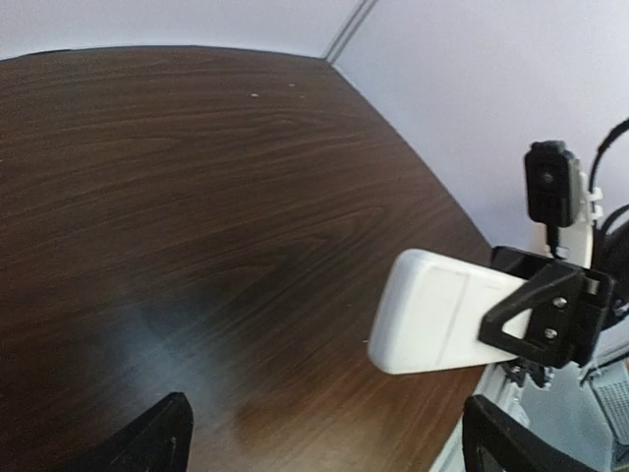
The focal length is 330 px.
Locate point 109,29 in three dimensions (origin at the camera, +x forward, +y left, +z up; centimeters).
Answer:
(37.6, 34.2, 34.5)

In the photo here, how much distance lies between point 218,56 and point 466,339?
584 millimetres

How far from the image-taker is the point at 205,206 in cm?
32.1

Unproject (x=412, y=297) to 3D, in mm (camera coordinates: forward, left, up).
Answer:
(126, -35, -20)

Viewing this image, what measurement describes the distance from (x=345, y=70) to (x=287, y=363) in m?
0.750

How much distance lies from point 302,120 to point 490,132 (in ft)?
1.314

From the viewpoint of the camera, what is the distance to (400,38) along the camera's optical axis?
662 mm

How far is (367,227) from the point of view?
1.438 feet

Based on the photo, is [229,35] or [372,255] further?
[229,35]

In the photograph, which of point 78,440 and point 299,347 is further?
point 299,347

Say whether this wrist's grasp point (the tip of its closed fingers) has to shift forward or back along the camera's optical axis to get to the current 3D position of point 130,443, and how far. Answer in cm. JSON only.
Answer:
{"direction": "back", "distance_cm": 3.3}

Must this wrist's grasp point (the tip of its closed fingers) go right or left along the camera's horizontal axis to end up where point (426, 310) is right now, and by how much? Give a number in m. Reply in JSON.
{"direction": "right", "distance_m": 0.042}

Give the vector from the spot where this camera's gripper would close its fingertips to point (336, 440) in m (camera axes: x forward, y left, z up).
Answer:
(0.161, -0.011, -0.116)

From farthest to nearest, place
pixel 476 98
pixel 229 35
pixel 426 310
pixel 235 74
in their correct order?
1. pixel 476 98
2. pixel 229 35
3. pixel 235 74
4. pixel 426 310

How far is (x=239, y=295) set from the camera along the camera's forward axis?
0.943 feet

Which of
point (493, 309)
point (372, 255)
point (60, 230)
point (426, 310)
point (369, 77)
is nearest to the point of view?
point (426, 310)

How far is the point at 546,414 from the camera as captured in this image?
42.6cm

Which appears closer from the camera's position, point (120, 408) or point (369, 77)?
point (120, 408)

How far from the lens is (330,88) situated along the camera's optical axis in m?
0.649

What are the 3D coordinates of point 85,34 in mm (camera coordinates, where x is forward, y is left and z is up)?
(350, 368, 327)

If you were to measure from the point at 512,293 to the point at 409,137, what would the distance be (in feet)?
2.032

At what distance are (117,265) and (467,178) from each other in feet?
2.207

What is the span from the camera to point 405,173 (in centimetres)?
59.5

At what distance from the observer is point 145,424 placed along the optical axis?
6.9 centimetres

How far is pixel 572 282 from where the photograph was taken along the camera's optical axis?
0.160m

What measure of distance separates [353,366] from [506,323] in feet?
0.601

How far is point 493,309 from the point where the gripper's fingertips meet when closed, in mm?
108
